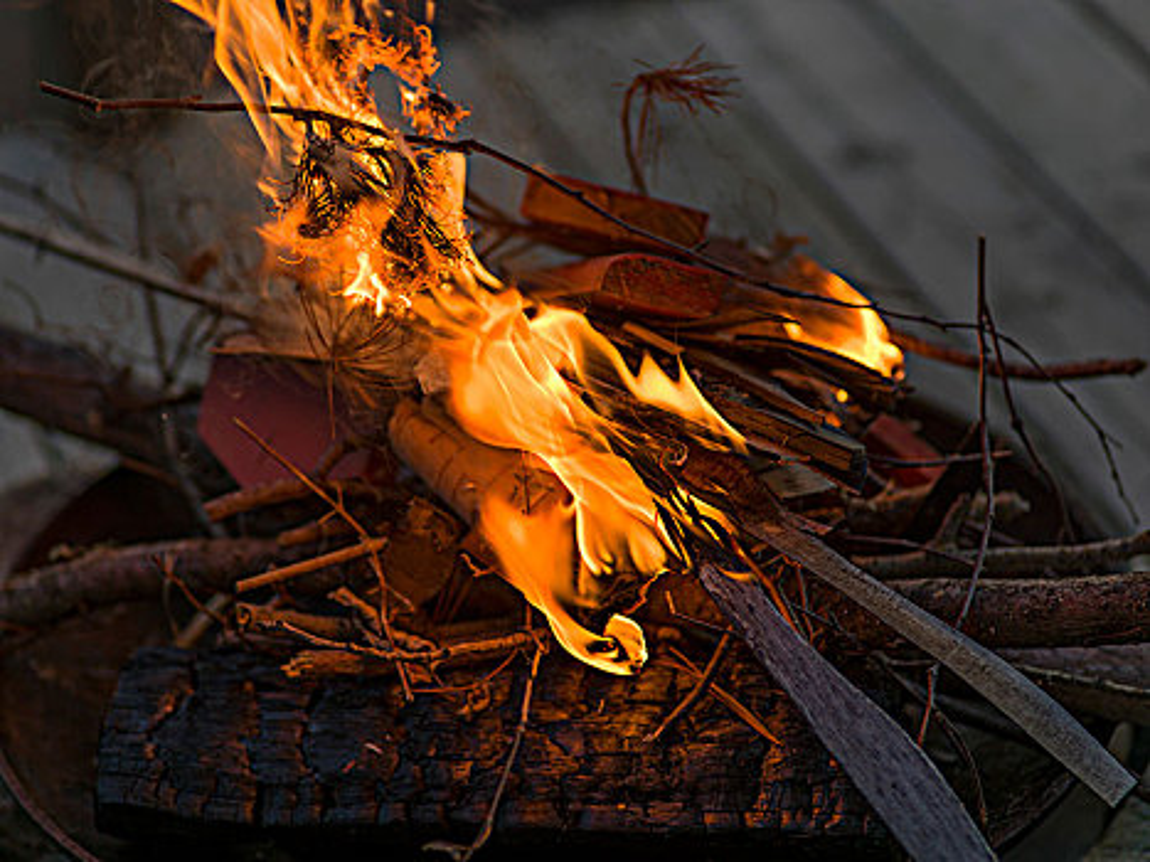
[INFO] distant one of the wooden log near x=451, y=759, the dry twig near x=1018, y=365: The dry twig.
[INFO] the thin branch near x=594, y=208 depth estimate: 24.0 inches.
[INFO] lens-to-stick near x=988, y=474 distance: 25.1 inches.
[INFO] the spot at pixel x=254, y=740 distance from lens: 26.0 inches.
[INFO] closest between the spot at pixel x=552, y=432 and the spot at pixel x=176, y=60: The spot at pixel x=552, y=432.
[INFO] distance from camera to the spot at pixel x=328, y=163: 24.7 inches.
